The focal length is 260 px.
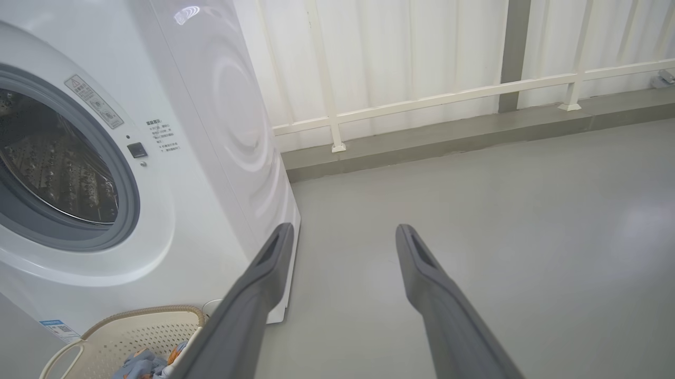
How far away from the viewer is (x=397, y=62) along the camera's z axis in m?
1.170

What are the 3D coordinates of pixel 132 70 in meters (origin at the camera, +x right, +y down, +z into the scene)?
(-0.255, -0.177, 0.316)

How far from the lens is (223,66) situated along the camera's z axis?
0.505 metres

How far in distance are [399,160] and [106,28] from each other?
1100 millimetres

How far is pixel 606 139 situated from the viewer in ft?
3.422

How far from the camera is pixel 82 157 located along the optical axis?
28.21 inches

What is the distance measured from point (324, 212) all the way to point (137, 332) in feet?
2.138

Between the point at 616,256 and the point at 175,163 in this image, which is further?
the point at 616,256

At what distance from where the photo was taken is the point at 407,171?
1.154 meters

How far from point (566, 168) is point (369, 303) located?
2.990 feet

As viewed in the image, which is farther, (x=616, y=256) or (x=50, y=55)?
(x=616, y=256)

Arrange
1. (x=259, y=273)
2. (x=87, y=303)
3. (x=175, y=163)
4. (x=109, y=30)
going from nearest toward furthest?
1. (x=259, y=273)
2. (x=109, y=30)
3. (x=175, y=163)
4. (x=87, y=303)

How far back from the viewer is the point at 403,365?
49.8 cm

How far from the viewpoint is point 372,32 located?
1111mm

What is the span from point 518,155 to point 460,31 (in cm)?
57.9

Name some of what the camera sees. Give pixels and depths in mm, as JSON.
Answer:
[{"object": "white railing", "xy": [422, 100], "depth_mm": 1229}]

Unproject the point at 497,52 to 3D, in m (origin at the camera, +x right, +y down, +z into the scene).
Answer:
(0.715, -0.704, 1.125)

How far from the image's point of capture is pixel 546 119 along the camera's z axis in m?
1.149
